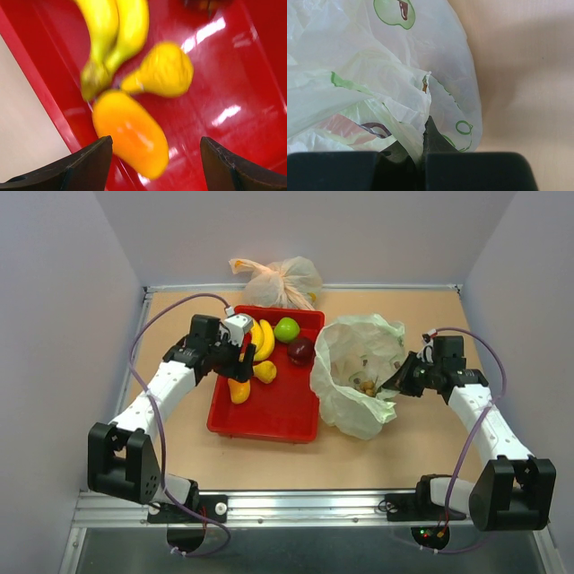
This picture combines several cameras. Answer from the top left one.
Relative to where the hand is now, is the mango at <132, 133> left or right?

My answer: left.

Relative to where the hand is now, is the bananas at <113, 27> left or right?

My answer: left.

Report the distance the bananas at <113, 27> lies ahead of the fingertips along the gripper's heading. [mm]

Roughly 119 millimetres ahead of the tips.

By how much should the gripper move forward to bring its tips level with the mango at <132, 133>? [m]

I'd say 0.045 metres.

